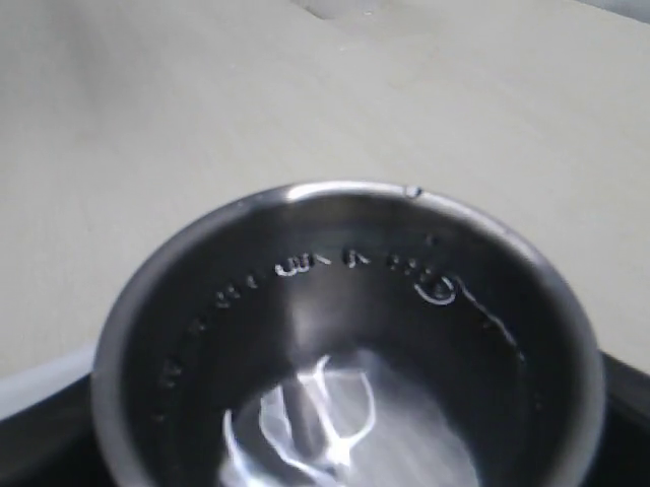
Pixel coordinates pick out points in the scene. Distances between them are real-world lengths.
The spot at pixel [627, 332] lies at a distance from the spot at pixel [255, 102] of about 23.8 cm.
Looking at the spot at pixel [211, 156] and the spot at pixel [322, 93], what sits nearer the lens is the spot at pixel [211, 156].
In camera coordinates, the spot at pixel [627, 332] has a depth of 18.2 cm.
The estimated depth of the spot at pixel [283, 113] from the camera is 31.1 cm.
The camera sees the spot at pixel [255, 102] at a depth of 32.2 cm.
